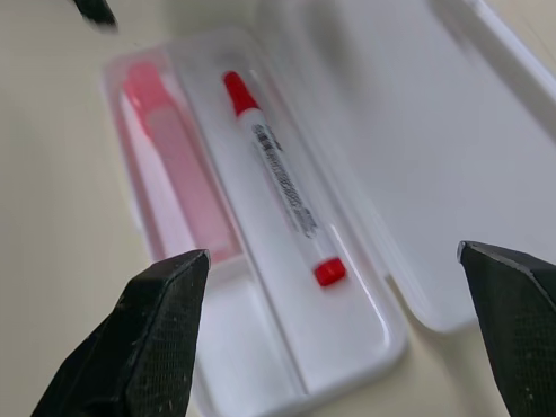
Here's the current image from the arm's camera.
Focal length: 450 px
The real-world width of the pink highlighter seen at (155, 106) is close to 0.8 in.
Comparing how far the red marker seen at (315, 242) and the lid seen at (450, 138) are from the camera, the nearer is the lid.
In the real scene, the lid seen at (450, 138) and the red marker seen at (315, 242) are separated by 2.8 in, point to point.
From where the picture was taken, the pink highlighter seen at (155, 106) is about 8.9 in away.
